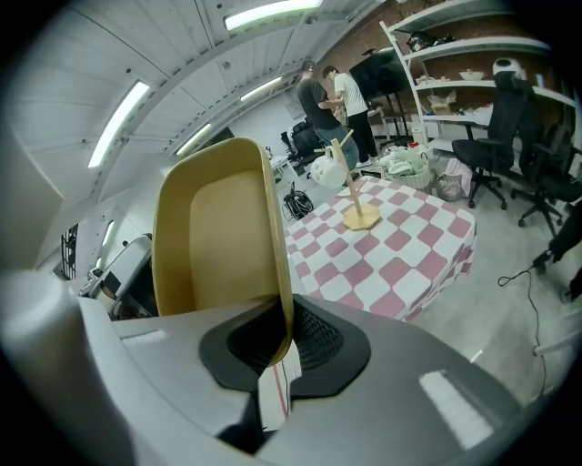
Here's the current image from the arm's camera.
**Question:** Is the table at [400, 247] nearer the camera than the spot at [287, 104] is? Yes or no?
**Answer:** Yes.

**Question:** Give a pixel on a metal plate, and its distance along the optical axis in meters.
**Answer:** No metal plate in view, so I can't say.

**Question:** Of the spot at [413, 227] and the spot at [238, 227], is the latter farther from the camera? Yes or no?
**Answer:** No.

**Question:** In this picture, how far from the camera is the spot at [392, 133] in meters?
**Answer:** Approx. 2.212 meters.

